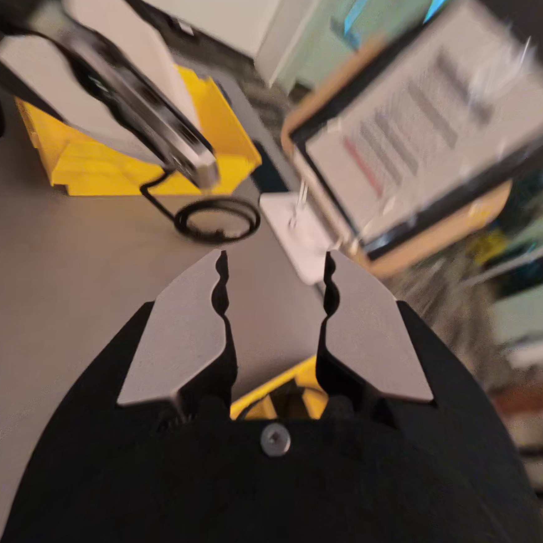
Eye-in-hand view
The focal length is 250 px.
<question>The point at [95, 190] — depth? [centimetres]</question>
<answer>33.9 cm</answer>
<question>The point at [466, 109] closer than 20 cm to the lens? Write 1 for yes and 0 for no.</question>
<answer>0</answer>
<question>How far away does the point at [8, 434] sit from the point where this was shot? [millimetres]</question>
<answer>219 mm</answer>
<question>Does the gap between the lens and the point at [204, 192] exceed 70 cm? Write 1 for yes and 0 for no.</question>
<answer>0</answer>
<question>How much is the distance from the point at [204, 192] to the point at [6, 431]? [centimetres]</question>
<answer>39.4 cm</answer>
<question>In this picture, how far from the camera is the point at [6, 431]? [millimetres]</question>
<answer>219 mm</answer>
